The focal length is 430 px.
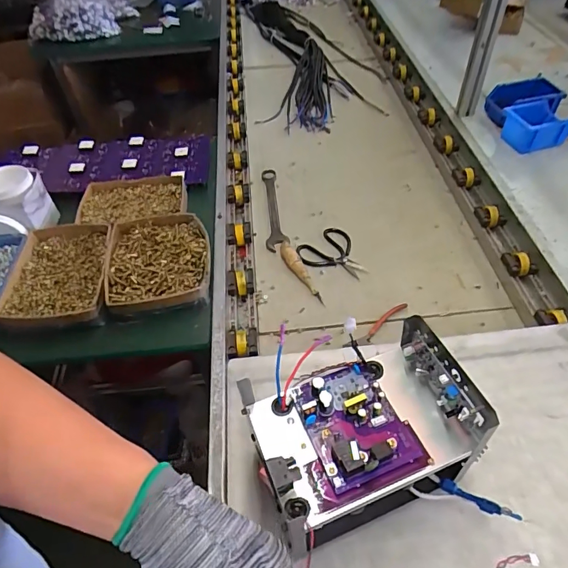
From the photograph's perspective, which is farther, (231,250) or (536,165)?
(536,165)

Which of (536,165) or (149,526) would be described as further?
(536,165)

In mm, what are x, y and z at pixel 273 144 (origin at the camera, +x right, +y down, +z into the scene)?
(-32, -419, 1317)

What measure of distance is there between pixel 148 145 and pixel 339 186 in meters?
0.505

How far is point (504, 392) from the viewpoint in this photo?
643 mm

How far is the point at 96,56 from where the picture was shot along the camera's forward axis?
1.648 meters

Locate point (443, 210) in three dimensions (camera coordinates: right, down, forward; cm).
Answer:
(39.5, -18.2, 106.8)

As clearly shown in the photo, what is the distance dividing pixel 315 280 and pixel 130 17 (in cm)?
166.1

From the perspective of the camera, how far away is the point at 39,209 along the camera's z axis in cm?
88.1

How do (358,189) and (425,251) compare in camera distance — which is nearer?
(425,251)

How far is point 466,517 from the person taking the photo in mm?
528

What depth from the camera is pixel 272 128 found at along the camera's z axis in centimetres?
140.3

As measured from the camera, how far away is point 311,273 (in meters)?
0.923

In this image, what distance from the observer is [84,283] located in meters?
0.788

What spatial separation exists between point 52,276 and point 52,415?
1.807 feet

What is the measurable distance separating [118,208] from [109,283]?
247 millimetres

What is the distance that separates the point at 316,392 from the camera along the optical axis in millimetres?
488

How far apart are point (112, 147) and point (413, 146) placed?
838mm

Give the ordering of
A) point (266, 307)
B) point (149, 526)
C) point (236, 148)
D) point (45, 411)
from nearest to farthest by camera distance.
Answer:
1. point (149, 526)
2. point (45, 411)
3. point (266, 307)
4. point (236, 148)

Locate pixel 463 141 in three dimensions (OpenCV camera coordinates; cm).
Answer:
(49.5, -39.3, 119.8)

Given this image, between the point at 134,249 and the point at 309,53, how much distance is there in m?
1.441

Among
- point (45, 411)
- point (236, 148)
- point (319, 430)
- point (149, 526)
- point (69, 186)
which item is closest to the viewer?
point (149, 526)

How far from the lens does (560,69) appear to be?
1410mm
